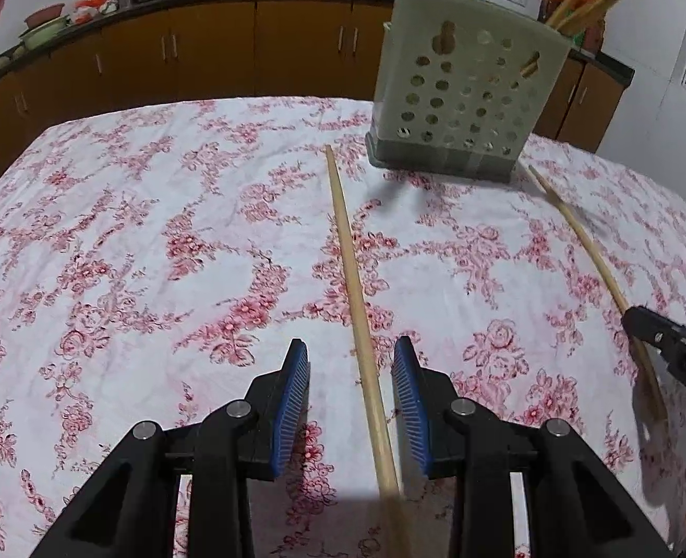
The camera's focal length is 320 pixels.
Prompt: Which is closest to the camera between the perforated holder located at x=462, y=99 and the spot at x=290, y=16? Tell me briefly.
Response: Should be the perforated holder located at x=462, y=99.

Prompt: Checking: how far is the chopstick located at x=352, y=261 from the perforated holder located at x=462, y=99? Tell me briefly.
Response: Straight line: 142 mm.

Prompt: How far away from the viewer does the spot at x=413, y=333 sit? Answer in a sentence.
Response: The camera is 150 mm from the spot at x=413, y=333.

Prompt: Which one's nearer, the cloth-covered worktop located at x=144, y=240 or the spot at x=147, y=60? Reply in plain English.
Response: The cloth-covered worktop located at x=144, y=240, by the look of it.

